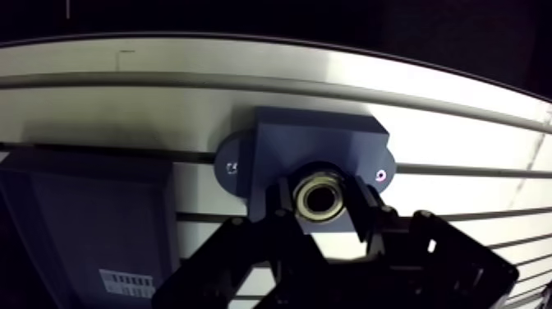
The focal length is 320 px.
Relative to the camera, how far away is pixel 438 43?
167 millimetres

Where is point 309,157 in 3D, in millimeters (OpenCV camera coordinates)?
(24, 0, 170)

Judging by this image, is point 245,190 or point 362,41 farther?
point 245,190

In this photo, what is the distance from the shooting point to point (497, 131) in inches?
7.92

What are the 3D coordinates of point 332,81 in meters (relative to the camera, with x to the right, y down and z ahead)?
(0.039, -0.044, 0.175)

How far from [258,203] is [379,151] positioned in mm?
76

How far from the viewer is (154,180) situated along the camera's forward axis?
0.556ft

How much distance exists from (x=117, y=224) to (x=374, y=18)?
219 mm

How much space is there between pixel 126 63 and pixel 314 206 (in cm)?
13.4

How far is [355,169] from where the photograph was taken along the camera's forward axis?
177 millimetres

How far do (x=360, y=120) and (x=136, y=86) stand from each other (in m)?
0.131

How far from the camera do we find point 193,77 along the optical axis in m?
0.173

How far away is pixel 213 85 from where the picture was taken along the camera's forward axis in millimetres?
175

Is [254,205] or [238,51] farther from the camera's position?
[254,205]

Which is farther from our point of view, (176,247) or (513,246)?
(513,246)

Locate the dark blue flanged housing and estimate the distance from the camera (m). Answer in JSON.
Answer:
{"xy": [316, 140], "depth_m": 0.166}

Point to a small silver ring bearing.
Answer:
[320,197]

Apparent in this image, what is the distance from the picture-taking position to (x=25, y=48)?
5.73 inches

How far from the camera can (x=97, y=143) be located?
0.603 ft
